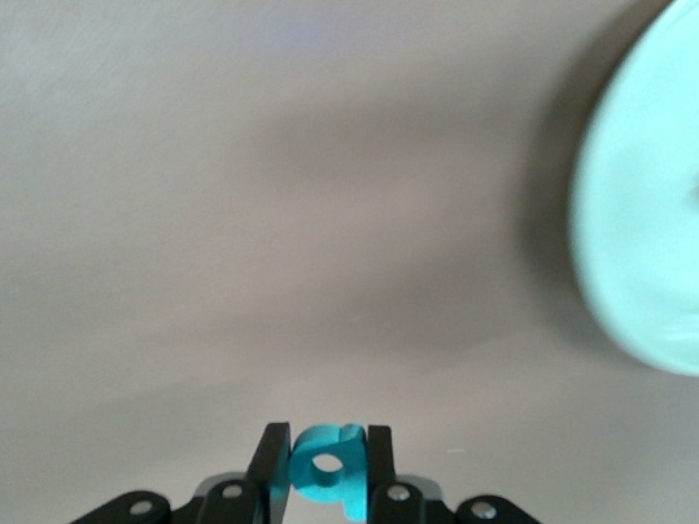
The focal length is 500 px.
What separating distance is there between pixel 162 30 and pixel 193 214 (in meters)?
0.07

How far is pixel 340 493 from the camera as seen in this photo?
0.14 metres

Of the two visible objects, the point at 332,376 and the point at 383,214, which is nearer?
the point at 383,214

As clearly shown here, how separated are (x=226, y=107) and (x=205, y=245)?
0.196ft

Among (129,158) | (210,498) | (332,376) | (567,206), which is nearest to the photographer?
(210,498)

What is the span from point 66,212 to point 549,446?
0.27 m

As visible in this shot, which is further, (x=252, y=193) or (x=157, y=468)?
(x=157, y=468)

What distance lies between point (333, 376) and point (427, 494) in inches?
4.43

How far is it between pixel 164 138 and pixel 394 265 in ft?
0.37

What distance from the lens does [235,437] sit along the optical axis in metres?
0.26

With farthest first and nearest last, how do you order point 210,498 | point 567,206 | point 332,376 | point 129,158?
point 332,376 → point 567,206 → point 129,158 → point 210,498

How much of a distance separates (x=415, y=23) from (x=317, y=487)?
0.566 ft

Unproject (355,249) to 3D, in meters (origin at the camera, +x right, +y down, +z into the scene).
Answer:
(0.003, -0.006, 0.229)

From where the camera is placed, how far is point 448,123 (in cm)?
21.4

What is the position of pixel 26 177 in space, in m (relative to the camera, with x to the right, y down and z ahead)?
(-0.131, -0.034, 0.206)

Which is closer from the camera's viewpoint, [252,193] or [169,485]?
[252,193]

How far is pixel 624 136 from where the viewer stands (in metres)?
0.21

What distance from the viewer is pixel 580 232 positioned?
208 mm

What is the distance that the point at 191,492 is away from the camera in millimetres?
268

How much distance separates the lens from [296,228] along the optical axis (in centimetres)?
22.3

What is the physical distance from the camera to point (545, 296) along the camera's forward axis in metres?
0.25

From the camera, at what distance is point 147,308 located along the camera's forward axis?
9.04 inches

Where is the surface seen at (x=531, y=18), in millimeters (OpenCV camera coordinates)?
(74, -99, 202)
